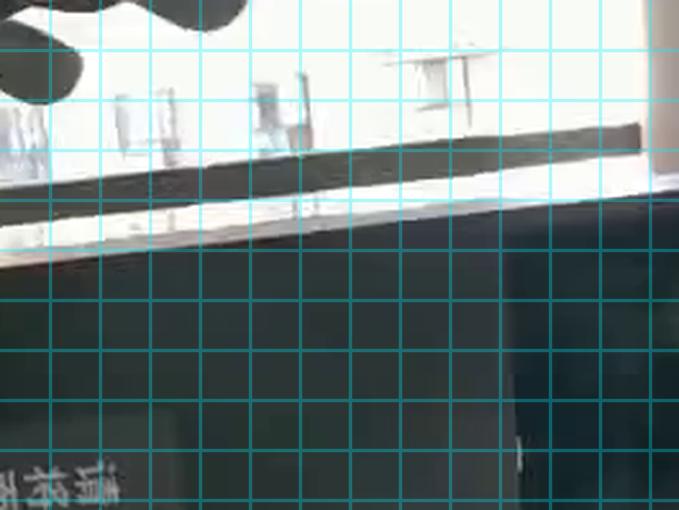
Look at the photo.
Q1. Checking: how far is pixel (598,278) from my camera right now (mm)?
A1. 328

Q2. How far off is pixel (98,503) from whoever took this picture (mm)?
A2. 305

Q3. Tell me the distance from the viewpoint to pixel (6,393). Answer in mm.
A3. 300

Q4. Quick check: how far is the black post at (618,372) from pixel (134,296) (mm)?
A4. 141

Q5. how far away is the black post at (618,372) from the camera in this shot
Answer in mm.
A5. 330

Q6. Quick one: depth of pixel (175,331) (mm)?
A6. 307

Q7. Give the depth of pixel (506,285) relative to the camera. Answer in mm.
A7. 323

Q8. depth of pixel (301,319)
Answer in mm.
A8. 314

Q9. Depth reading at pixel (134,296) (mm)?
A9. 305

